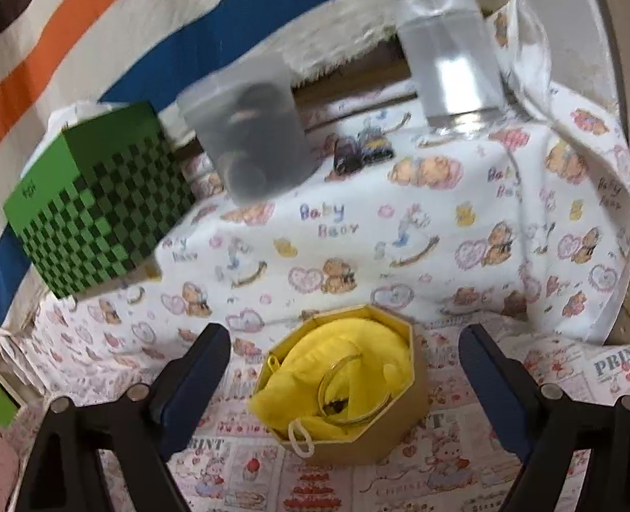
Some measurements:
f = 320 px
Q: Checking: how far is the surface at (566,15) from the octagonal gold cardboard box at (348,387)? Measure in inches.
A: 13.5
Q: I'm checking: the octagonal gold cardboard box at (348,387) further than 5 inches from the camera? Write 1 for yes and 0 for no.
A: 1
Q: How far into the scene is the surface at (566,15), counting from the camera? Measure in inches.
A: 5.0
